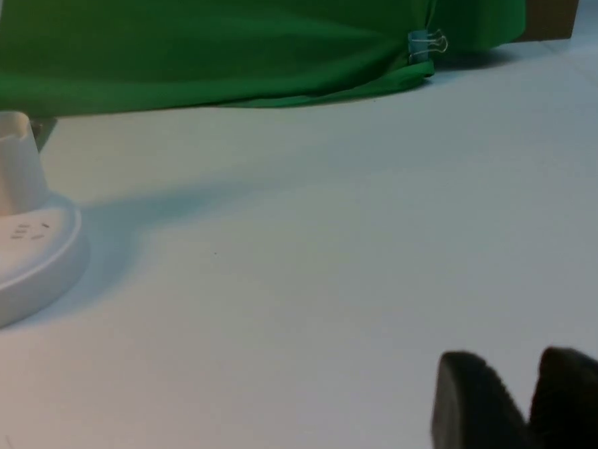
Q1. Tell me the distance from the viewpoint to the point at (x=7, y=405). (in cm) Reply in plain English.
A1. Roughly 31.1 cm.

Q2. Is it more than 66 cm from the camera to the point at (x=127, y=354)? True or false?
A2. false

Q3. Which is farther out, the point at (x=205, y=421) or the point at (x=314, y=106)? Reply in plain English.
A3. I'd go with the point at (x=314, y=106).

Q4. The point at (x=519, y=340) is how far from the camera in cm? Reply in plain English.
A4. Somewhere near 33.9 cm.

Q5. I'd like the distance from the camera to the point at (x=164, y=350). (in cm) Reply in plain English.
A5. 34.0 cm, roughly.

Q6. What's the distance from my viewpoint to the point at (x=191, y=397) in cm? Reply in plain English.
A6. 31.1 cm.

Q7. Give me the direct distance from the point at (x=205, y=421) to the point at (x=519, y=340). (in cm) Reply in plain English.
A7. Roughly 17.5 cm in a straight line.

